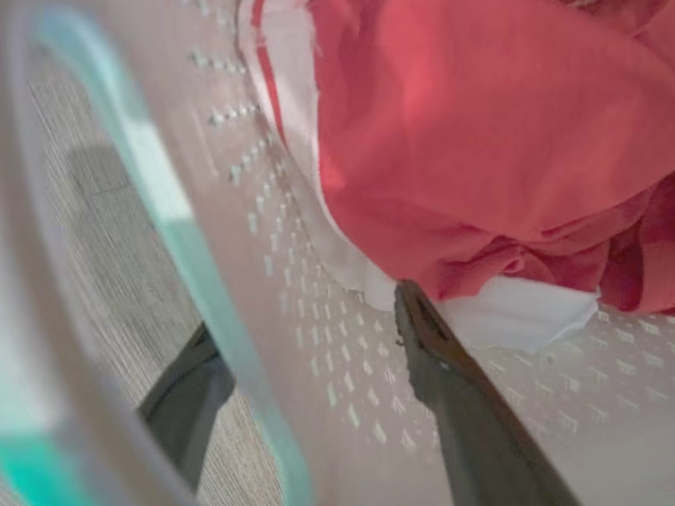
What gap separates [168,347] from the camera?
22.7cm

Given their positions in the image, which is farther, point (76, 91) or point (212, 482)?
point (212, 482)

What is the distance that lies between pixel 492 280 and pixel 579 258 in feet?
0.143

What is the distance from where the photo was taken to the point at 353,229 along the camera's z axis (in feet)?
0.450

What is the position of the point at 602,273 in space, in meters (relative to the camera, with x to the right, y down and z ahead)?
(0.122, 0.009, 0.170)

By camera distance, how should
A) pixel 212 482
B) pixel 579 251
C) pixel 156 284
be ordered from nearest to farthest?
pixel 579 251 < pixel 156 284 < pixel 212 482

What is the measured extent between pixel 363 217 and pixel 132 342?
17.2cm

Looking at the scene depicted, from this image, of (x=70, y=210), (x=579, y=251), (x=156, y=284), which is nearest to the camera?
(x=579, y=251)

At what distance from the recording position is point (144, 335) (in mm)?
222

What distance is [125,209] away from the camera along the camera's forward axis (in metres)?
0.193

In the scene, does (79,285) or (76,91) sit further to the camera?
(79,285)

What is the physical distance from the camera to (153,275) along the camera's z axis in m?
0.209

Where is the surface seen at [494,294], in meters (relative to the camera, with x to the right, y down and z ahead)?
(0.066, 0.017, 0.157)

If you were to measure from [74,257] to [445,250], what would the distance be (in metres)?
0.193

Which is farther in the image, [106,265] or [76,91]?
[106,265]

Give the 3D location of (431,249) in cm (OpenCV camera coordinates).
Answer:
(3.6, -0.1, 14.3)

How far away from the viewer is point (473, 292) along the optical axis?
15.1 centimetres

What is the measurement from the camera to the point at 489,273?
0.150 metres

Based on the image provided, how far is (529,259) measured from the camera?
15.3cm

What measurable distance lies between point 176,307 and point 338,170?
147mm

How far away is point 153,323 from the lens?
0.221 metres
